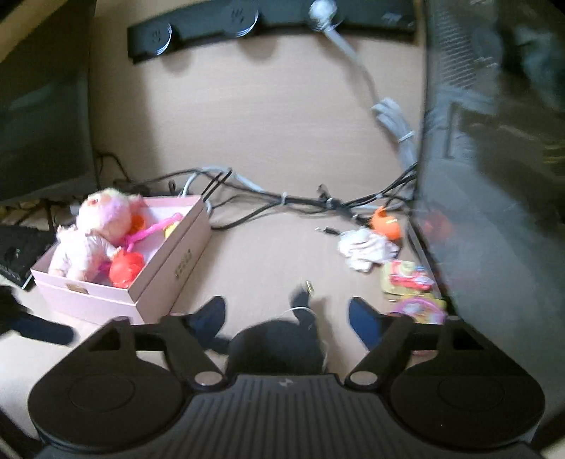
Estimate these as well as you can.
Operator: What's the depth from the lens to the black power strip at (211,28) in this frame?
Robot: 307 mm
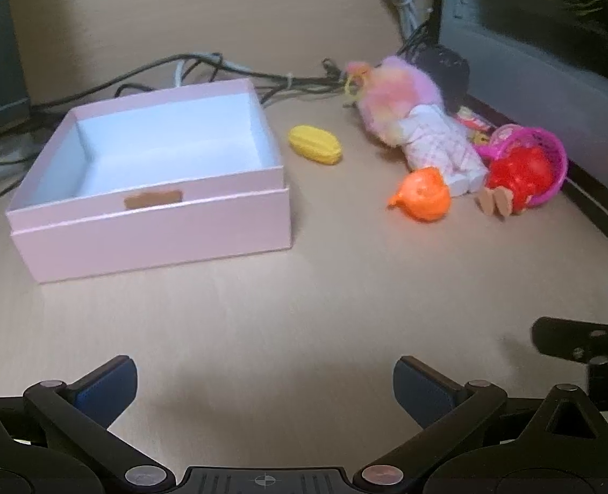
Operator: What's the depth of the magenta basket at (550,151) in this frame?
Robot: 331 mm
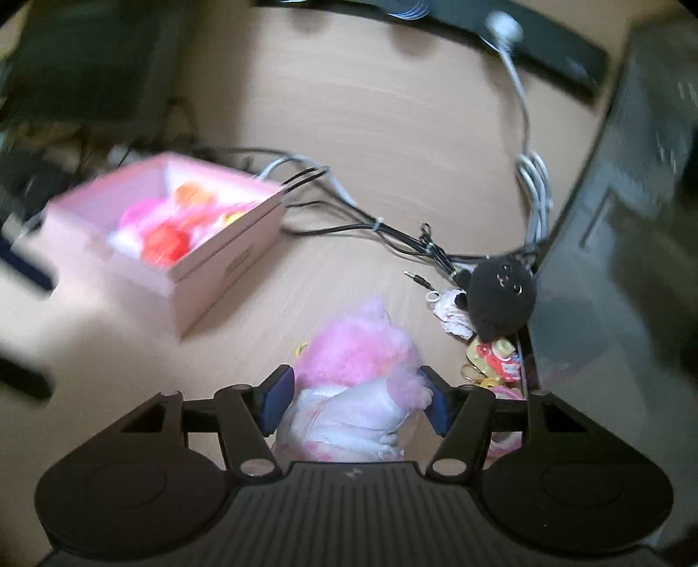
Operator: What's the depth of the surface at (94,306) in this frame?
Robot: 217 mm
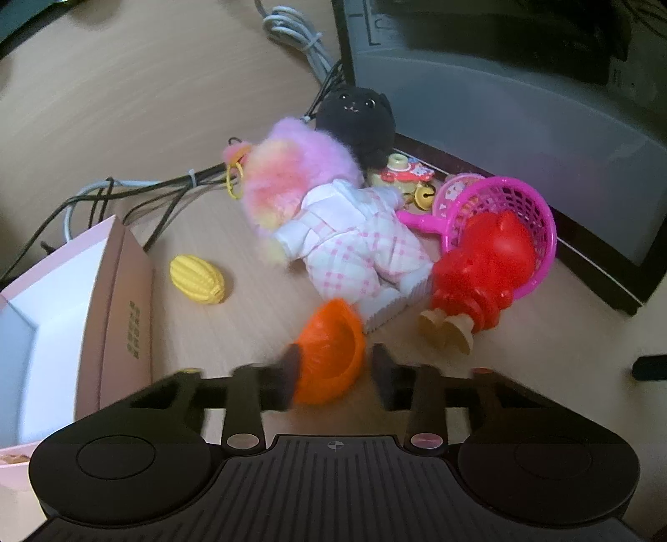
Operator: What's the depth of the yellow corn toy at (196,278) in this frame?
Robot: 209 mm
